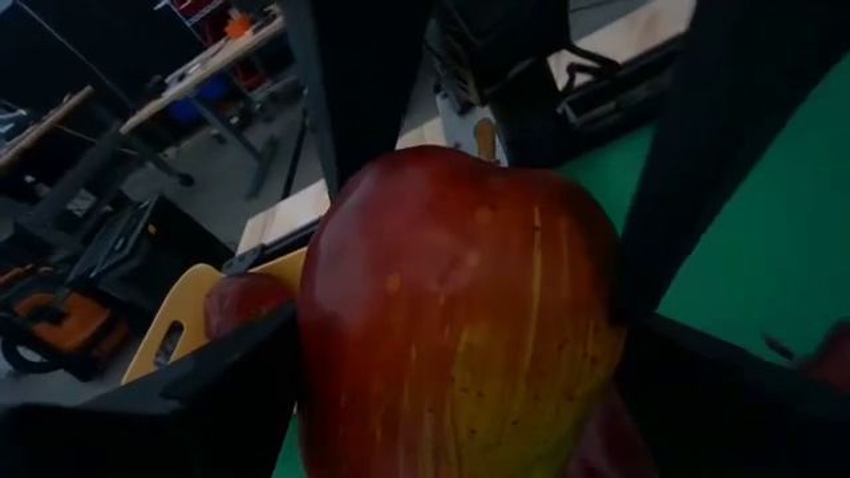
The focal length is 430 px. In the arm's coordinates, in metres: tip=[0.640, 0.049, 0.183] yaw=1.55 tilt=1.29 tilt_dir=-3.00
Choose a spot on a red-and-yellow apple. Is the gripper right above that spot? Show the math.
Red-and-yellow apple: pixel (457, 319)
Where the gripper would land: (467, 317)
Gap right in the image ≈ 0.011 m (measured parallel to the ground, though from here the point appears left of the landing spot)
Gap up in the image ≈ -0.026 m
Image right, in the arm's axes = (cos(yaw), sin(yaw)) = (cos(1.55), sin(1.55)) = (0.021, 1.000)
Image up, in the arm's axes = (-sin(yaw), cos(yaw)) = (-1.000, 0.021)
Move = gap right × image right + gap up × image up = 0.011 × (0.021, 1.000) + (-0.026) × (-1.000, 0.021) = (0.026, 0.010) m
Goal = tip + move = (0.640, 0.049) + (0.026, 0.010) = (0.666, 0.059) m
Distance to move = √(0.026² + 0.010²) = 0.028 m
Lined up (within 0.02 m)? 0.028 ≥ 0.02, so no
